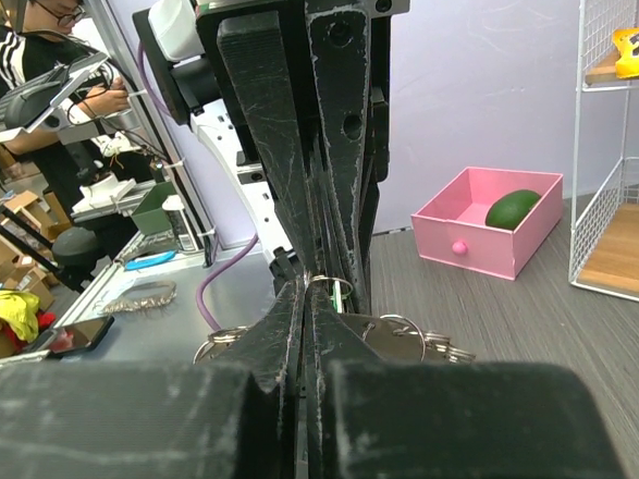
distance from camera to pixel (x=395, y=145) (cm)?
74.3 cm
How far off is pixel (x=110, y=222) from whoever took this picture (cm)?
137.3 cm
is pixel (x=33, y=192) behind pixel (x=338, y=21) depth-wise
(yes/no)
yes
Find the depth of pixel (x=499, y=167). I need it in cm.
73.8 cm
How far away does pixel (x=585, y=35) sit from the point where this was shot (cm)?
38.8 cm
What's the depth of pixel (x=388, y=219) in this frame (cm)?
81.9 cm
